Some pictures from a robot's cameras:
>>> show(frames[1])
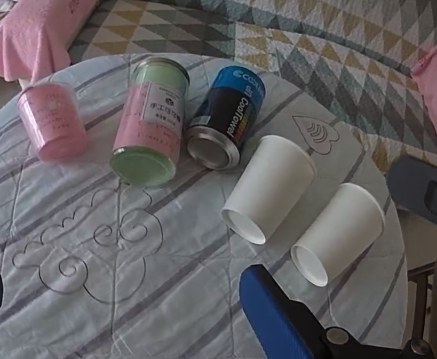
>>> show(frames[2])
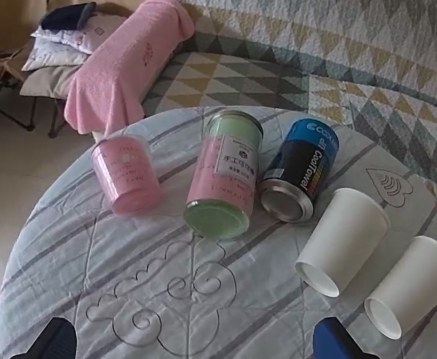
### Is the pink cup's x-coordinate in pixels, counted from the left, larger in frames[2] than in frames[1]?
yes

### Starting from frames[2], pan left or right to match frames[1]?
right

